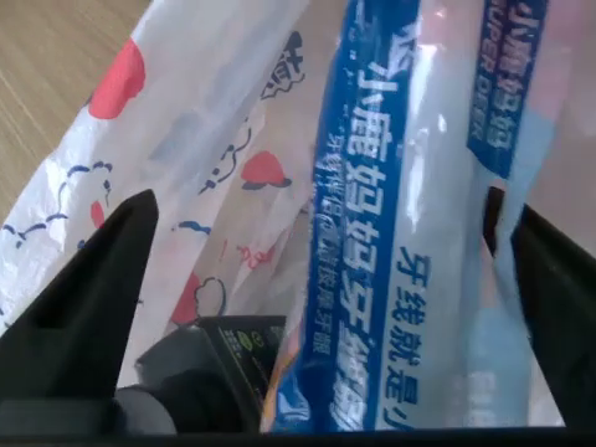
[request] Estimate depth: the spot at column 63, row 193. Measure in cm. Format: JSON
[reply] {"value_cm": 13.2}
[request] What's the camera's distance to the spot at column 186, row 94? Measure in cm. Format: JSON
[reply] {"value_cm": 13.9}
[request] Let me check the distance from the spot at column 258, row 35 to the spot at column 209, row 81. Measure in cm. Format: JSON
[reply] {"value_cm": 2.4}
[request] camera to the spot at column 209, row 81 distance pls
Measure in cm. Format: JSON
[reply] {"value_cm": 14.1}
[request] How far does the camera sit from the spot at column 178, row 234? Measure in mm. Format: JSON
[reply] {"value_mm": 206}
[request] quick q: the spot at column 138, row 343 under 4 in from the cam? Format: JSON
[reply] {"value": false}
